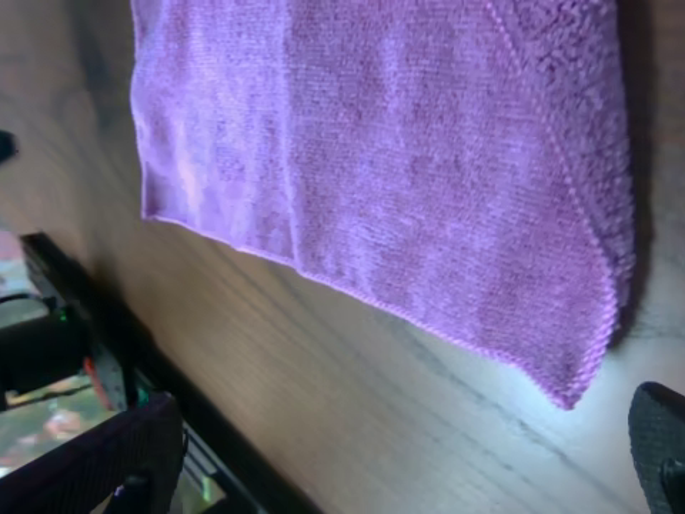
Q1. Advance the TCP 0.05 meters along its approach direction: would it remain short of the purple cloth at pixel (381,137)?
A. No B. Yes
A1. B

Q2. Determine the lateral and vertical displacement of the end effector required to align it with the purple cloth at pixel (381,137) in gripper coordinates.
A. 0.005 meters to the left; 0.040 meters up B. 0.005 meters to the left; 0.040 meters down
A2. A

